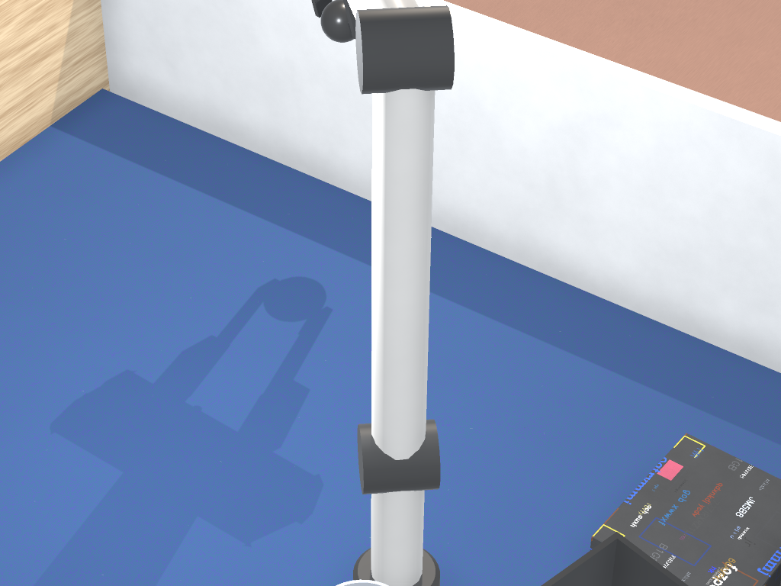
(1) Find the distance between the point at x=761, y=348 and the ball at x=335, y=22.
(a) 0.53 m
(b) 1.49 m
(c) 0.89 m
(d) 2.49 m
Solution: a
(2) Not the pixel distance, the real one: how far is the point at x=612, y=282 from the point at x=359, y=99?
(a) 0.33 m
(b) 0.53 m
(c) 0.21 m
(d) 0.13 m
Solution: a
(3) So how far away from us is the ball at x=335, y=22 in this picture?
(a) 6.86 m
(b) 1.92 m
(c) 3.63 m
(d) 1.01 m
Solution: b
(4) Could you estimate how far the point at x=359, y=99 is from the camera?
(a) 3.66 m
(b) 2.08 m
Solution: b
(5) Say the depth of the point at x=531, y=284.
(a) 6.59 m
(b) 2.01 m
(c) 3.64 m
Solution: b
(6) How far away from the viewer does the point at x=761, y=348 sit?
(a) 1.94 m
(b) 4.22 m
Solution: a
